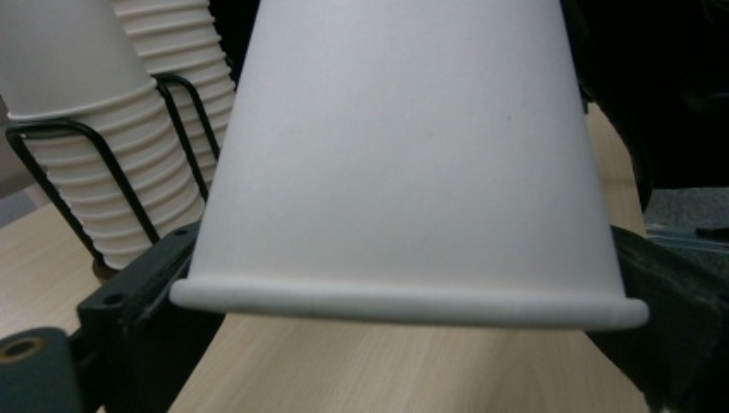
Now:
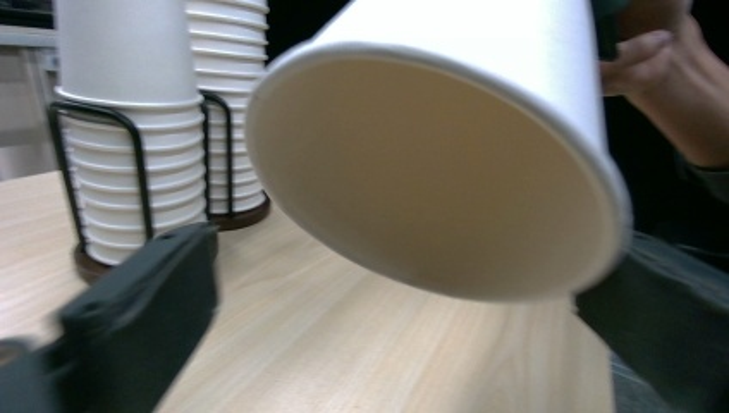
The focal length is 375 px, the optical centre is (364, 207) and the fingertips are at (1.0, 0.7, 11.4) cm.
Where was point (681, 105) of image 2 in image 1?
out of view
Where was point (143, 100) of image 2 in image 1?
[93, 101]
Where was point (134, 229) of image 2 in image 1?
[135, 231]
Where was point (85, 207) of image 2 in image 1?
[83, 223]
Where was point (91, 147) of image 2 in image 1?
[62, 163]
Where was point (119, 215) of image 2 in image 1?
[115, 222]
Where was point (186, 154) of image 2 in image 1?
[159, 143]
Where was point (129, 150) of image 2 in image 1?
[98, 156]
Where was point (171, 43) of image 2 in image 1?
[100, 34]
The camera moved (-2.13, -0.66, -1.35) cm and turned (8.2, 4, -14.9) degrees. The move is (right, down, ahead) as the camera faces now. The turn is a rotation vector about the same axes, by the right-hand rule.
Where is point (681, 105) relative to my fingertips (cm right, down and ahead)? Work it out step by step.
In image 1: out of view, so can't triangulate
Estimated depth ≈ 24.3 cm
Right of the camera ≈ 20.8 cm
Down from the camera ≈ -6.6 cm
From the fingertips = (right, down, depth) - fingertips = (20.8, -6.6, 24.3) - (1.0, 0.7, 11.4) = (19.8, -7.3, 12.9) cm
If I closed now, would that point be between the fingertips? no
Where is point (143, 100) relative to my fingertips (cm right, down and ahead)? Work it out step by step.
In image 1: (93, 101)
Lens distortion: small
With the camera's turn undone = (93, 101) rotated by (-8.2, -4, 14.9) degrees = (95, 84)
Parallax in x = 95 - 143 = -48 px
Pixels from centre = 95 - 364 = -269 px
Depth = (focal length · move right - pixels from centre · move ahead) / parallax = (375 · (-2.13) - (-269) · (-1.35)) / (-48) = (-798.75 - 363.15) / (-48) = -1161.9 / (-48) = 24.2 cm
Right of the camera = (x - centre x) · depth / focal length = (143 - 364) · 24.2 / 375 = -14.3 cm
Down from the camera = (y - centre y) · depth / focal length = (100 - 207) · 24.2 / 375 = -6.9 cm
From the fingertips = (right, down, depth) - fingertips = (-14.3, -6.9, 24.2) - (1.0, 0.7, 11.4) = (-15.3, -7.6, 12.8) cm
If I closed now, would that point be between the fingertips? no
